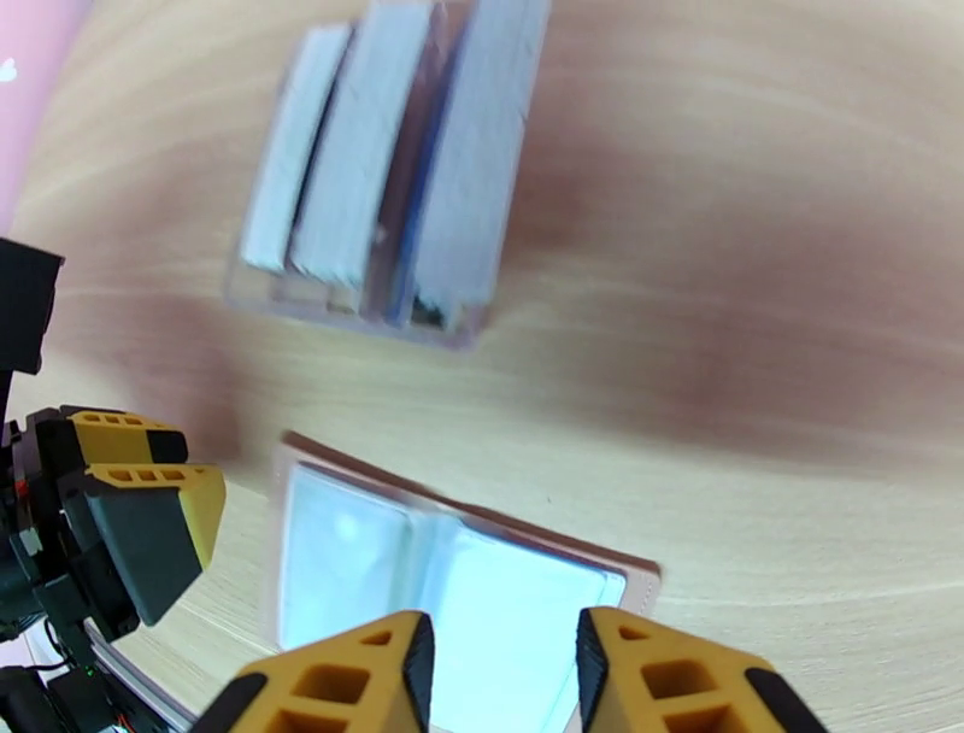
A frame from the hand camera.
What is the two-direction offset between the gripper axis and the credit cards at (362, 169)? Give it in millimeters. 36 millimeters left, 78 millimeters up.
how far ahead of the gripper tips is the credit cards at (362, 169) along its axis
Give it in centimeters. 6.6 centimeters.
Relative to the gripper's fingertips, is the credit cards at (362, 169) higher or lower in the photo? Higher.
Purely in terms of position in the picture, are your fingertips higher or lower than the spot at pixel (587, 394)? Lower.
